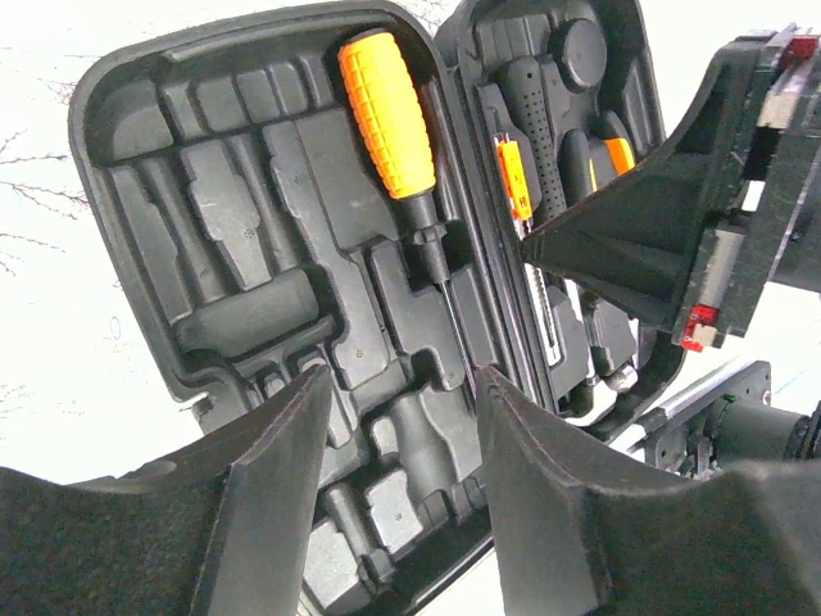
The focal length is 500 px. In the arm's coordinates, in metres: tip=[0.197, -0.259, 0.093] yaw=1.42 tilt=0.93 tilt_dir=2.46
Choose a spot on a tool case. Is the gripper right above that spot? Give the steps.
Tool case: at (266, 266)
Spot straight below the gripper: (316, 346)
Offset right in the picture: about -0.021 m
Offset up in the picture: about 0.032 m
Picture right, in the arm's axes = (cos(yaw), sin(yaw)) = (cos(1.42), sin(1.42)) = (0.150, 0.989)
Picture up, in the arm's axes = (-sin(yaw), cos(yaw)) = (-0.989, 0.150)
Move = offset right * picture right + offset up * picture up = -0.021 * (0.150, 0.989) + 0.032 * (-0.989, 0.150) = (-0.035, -0.016) m
Goal = tip + move = (0.197, -0.259) + (-0.035, -0.016) = (0.162, -0.275) m
Distance to move = sqrt((-0.035)^2 + (-0.016)^2) = 0.038 m
Lined up (within 0.02 m)? 0.038 >= 0.02, so no
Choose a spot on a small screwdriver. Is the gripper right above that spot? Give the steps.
Small screwdriver: at (380, 89)
Spot straight below the gripper: (316, 346)
Offset right in the picture: about 0.023 m
Offset up in the picture: about 0.101 m
Picture right, in the arm's axes = (cos(yaw), sin(yaw)) = (cos(1.42), sin(1.42)) = (0.150, 0.989)
Picture up, in the arm's axes = (-sin(yaw), cos(yaw)) = (-0.989, 0.150)
Move = offset right * picture right + offset up * picture up = 0.023 * (0.150, 0.989) + 0.101 * (-0.989, 0.150) = (-0.096, 0.038) m
Goal = tip + move = (0.197, -0.259) + (-0.096, 0.038) = (0.101, -0.221) m
Distance to move = sqrt((-0.096)^2 + 0.038^2) = 0.103 m
Lined up (within 0.02 m)? 0.103 >= 0.02, so no
